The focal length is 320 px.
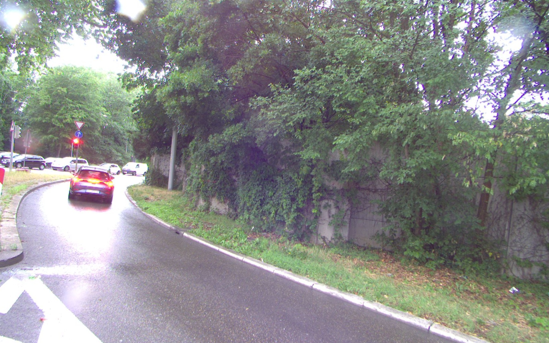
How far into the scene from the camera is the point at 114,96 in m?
66.4

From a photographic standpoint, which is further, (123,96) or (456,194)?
(123,96)

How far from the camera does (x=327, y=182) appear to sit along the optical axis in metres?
9.48

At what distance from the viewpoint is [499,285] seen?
6.77 m

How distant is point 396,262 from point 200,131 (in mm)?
6894

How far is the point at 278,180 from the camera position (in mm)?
9394

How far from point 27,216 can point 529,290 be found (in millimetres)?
11616

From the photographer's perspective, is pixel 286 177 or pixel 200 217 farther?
pixel 200 217

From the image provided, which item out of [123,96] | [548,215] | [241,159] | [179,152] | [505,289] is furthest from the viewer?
[123,96]

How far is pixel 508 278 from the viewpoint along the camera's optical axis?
7.12m

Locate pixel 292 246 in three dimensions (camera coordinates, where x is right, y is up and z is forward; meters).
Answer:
(0.49, -1.94, 8.57)

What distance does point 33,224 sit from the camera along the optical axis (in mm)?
7402

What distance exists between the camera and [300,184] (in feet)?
28.3

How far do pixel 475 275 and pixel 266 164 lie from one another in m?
5.95

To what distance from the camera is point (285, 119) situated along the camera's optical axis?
7090mm

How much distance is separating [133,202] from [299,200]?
1002cm

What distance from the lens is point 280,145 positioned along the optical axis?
9270 mm

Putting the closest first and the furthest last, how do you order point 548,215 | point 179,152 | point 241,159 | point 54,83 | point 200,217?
point 548,215
point 241,159
point 200,217
point 179,152
point 54,83

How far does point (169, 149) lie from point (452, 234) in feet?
75.7

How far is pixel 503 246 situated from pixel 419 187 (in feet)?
8.50

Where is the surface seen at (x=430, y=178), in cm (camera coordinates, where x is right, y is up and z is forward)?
(338, -16, 716)

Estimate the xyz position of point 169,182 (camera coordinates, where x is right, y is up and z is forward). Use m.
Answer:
(-8.10, -0.83, 24.60)

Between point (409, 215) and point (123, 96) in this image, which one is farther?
point (123, 96)
